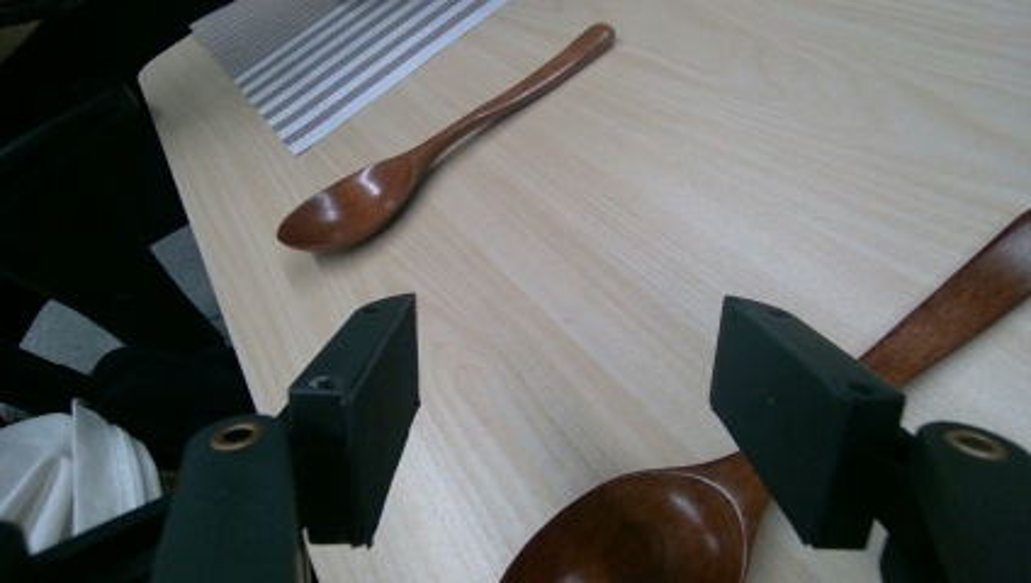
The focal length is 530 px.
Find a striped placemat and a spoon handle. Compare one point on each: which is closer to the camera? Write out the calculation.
Striped placemat: at (312, 54), depth ≈ 36.6 cm
Spoon handle: at (592, 42), depth ≈ 25.1 cm
Comparison: 25.1 < 36.6
Answer: spoon handle
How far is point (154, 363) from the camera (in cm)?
34.2
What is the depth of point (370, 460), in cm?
7.4
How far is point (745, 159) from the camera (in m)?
0.190
